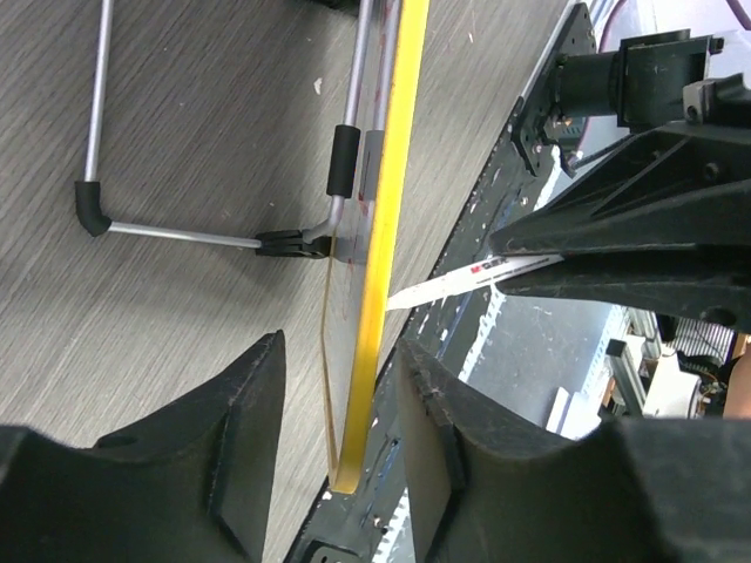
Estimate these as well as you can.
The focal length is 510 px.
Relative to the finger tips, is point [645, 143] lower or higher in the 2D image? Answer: higher
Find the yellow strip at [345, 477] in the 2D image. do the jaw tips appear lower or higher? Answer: higher
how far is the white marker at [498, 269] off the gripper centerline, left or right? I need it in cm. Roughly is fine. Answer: right: 6
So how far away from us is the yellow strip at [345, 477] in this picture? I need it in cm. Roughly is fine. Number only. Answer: 12
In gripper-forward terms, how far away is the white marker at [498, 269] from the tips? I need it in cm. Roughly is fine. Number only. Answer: 5
